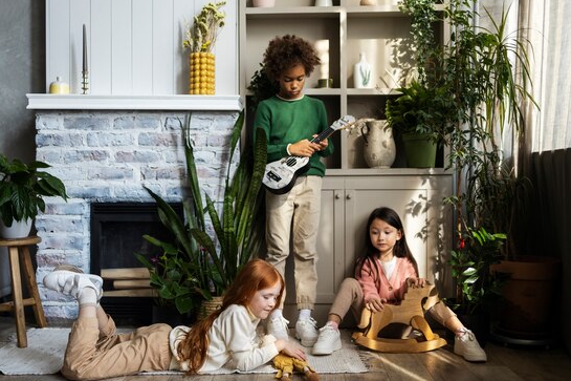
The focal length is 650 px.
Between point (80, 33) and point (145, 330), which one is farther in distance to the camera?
point (80, 33)

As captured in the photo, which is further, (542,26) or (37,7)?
(37,7)

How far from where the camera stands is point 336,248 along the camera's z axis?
3675 millimetres

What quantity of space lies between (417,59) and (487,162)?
26.8 inches

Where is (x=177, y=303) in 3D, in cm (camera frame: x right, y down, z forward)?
(-54, 57, 327)

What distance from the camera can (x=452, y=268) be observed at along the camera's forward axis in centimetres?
353

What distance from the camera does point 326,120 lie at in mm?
3635

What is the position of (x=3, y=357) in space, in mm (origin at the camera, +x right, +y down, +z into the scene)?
(-1257, 743, 2887)

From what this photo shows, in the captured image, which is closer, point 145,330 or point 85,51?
point 145,330

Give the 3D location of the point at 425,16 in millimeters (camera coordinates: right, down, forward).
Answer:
(773, -958, 3618)

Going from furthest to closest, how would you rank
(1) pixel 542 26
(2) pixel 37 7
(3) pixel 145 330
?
(2) pixel 37 7
(1) pixel 542 26
(3) pixel 145 330

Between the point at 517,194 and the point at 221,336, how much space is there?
1697 millimetres

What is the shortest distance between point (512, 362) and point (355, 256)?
107 cm

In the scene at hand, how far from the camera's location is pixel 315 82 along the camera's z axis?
398 cm

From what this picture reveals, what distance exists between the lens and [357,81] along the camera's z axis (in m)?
3.83

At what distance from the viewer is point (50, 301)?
144 inches

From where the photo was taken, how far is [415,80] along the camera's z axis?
153 inches

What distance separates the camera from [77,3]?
3762mm

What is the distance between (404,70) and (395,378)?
1.99m

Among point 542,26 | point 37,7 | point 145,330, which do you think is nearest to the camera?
point 145,330

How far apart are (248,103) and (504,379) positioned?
2.10m

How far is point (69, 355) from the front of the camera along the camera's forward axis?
98.9 inches

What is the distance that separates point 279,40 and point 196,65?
1.63 ft
